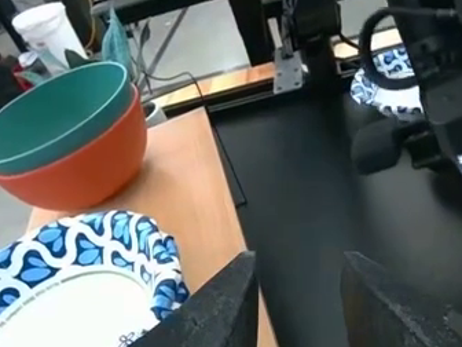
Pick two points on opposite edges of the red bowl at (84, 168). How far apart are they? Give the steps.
Physical size ≈ 12.0 cm
Edges: (20, 199), (145, 131)
Size in the image = sqrt((145 - 20)^2 + (199 - 131)^2) = 142 px
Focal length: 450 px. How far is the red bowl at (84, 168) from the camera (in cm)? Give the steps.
Depth = focal length * physical size / size in the image = 450 * 12.0 / 142 = 38.0 cm
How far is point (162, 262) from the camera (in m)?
0.25
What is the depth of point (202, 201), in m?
0.37
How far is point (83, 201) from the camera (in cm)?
38.1
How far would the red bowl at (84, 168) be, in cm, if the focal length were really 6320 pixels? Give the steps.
Depth = focal length * physical size / size in the image = 6320 * 12.0 / 142 = 534.1 cm
